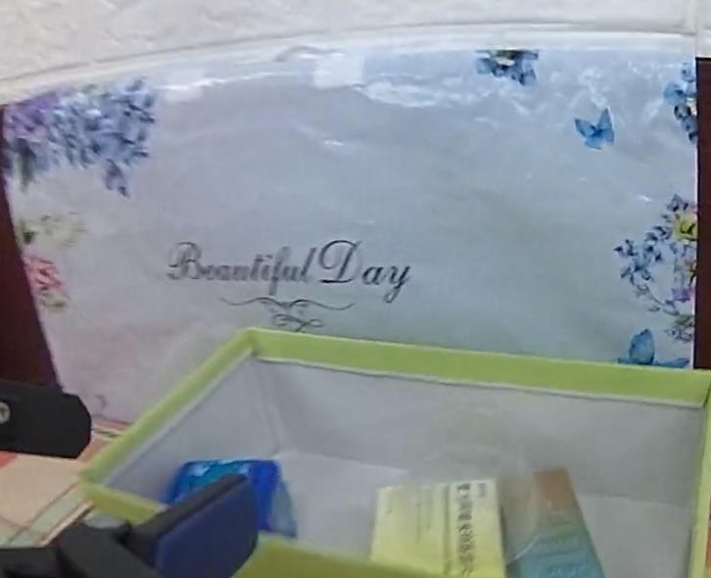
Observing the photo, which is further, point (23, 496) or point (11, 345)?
point (11, 345)

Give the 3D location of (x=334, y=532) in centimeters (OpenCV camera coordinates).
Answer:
(-1.5, 13.5, 39.3)

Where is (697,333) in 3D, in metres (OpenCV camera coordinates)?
(0.175, 0.023, 0.344)

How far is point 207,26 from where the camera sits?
430 mm

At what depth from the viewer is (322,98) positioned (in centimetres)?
38.7

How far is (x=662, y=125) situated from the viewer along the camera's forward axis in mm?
317

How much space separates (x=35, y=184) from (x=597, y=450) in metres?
0.426

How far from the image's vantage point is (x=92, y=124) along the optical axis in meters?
0.464

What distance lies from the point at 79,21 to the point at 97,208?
135 millimetres

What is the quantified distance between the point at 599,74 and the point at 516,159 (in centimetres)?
6.0

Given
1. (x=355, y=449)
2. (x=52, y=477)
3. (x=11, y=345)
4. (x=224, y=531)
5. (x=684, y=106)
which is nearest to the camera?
(x=224, y=531)

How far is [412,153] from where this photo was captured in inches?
14.80

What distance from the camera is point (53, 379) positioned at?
1.908 ft

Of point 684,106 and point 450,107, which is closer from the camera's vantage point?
point 684,106

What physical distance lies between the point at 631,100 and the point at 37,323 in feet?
1.568

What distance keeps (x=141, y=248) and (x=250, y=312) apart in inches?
3.59

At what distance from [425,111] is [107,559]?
1.037 ft

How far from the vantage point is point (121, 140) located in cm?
45.6

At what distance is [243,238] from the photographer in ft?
1.444

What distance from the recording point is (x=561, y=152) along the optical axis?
343 millimetres

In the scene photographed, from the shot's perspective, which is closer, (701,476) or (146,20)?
(701,476)

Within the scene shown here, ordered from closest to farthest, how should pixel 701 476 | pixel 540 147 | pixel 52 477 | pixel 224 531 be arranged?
pixel 224 531
pixel 701 476
pixel 540 147
pixel 52 477

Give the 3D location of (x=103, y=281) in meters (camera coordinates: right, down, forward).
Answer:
(-0.184, -0.006, 0.507)
